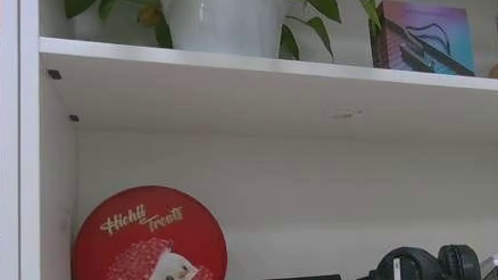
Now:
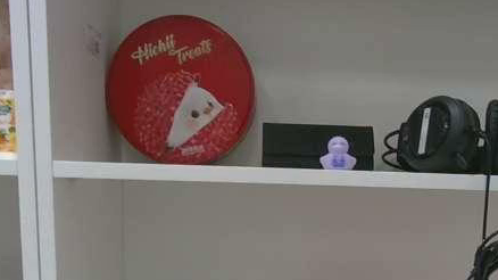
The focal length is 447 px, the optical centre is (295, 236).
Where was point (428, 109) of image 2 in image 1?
[397, 260]
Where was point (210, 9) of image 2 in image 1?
[171, 176]
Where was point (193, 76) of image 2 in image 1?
[166, 243]
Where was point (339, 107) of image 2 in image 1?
[299, 256]
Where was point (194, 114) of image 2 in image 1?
[169, 279]
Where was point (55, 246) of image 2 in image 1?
out of view
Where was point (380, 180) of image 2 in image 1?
out of view
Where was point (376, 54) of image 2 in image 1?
[326, 206]
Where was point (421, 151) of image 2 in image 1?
out of view
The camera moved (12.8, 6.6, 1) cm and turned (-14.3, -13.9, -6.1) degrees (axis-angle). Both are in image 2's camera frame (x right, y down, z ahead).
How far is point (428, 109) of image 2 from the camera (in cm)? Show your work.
Match in image 1: (397, 260)
Lens distortion: small
With the camera's turn undone = (397, 260) rotated by (14.3, 13.9, 6.1) degrees = (526, 162)
Shift in x = 526 - 428 = 98 px
Pixels from centre = 526 - 295 = 231 px
Depth = (focal length * move right - pixels from centre * move ahead) / shift = (447 * 12.8 - 231 * 1) / 98 = (5721.6 - 231) / 98 = 5490.6 / 98 = 56.0 cm
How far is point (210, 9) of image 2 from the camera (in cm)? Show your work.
Match in image 1: (171, 176)
Lens distortion: small
With the camera's turn undone = (171, 176) rotated by (14.3, 13.9, 6.1) degrees = (292, 52)
Shift in x = 292 - 210 = 82 px
Pixels from centre = 292 - 295 = -3 px
Depth = (focal length * move right - pixels from centre * move ahead) / shift = (447 * 12.8 - (-3) * 1) / 82 = (5721.6 - (-3)) / 82 = 5724.6 / 82 = 69.8 cm
